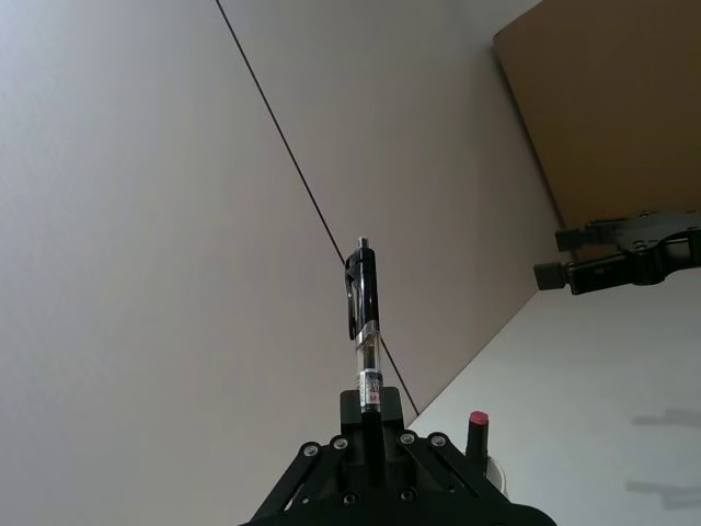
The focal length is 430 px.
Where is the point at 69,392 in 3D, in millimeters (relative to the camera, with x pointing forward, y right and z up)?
(396, -262, -126)

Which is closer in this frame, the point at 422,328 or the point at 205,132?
the point at 205,132

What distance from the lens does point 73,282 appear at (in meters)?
0.413

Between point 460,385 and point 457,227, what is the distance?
0.868 feet

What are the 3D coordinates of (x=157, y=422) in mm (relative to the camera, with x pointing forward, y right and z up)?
(435, -198, -168)

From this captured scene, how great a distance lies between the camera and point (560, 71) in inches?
31.22

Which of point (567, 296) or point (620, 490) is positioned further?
point (567, 296)

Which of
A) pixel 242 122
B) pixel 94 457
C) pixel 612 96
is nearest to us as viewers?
pixel 94 457

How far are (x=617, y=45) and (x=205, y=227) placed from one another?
716 mm

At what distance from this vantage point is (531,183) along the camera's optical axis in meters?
0.907

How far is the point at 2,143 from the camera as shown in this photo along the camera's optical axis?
39.9 centimetres

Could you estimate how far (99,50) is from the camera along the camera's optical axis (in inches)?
18.21

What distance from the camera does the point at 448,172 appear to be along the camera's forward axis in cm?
75.9

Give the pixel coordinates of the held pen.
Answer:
(367, 319)

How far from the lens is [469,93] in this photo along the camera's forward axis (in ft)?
2.725

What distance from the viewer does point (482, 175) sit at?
2.671ft

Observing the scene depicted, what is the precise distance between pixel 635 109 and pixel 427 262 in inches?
17.47

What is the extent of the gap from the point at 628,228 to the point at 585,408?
267mm
